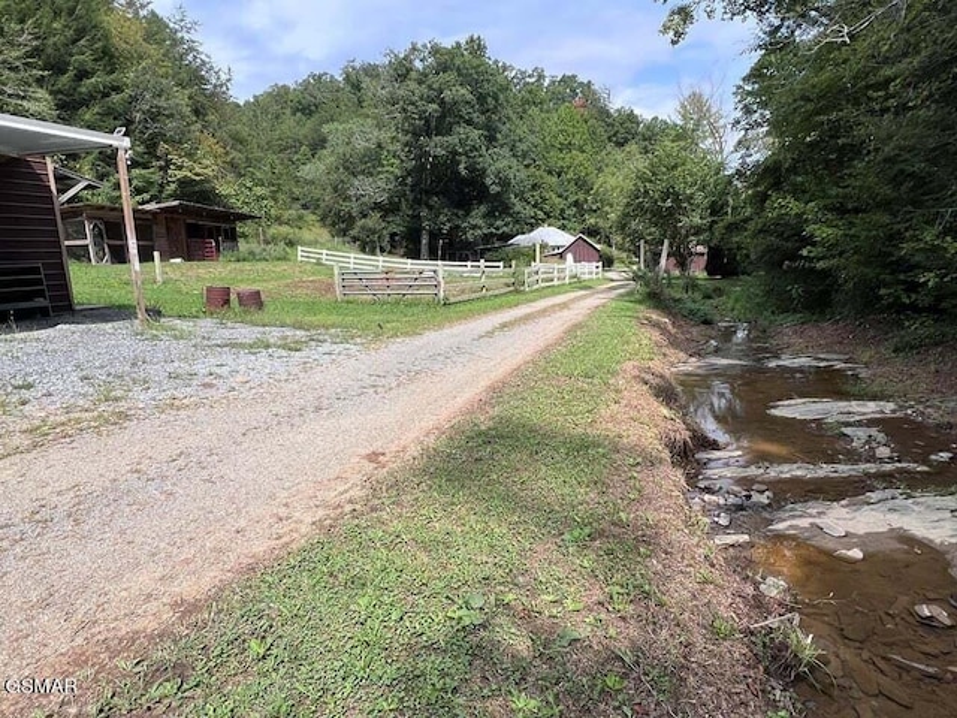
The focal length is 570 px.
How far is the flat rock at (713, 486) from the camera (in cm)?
504.7
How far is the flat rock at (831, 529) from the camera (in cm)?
405.9
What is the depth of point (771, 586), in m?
3.354
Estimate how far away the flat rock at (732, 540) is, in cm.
395.5
